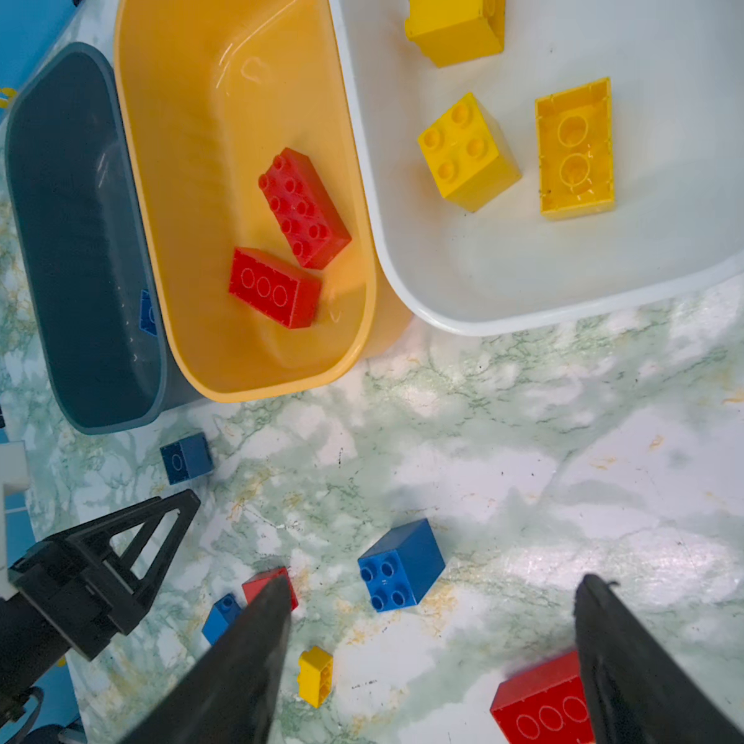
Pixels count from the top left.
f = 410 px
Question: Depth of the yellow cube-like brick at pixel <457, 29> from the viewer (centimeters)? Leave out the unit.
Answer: 19.6

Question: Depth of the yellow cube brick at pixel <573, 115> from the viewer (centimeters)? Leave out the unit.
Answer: 18.5

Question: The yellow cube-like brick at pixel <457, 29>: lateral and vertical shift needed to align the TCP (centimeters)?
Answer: right by 1.5 and up by 13.1

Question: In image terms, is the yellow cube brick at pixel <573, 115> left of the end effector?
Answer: No.

